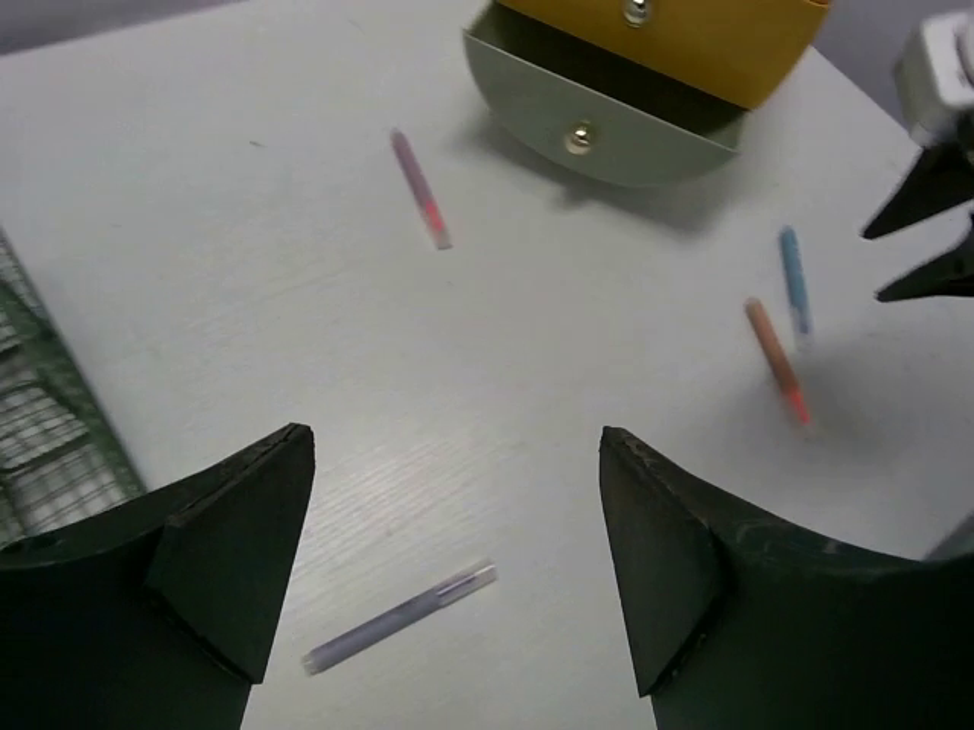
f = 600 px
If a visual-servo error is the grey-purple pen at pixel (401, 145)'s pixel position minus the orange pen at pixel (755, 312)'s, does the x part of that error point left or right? left
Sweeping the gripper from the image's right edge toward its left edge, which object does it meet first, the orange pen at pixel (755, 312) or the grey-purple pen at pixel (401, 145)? the orange pen
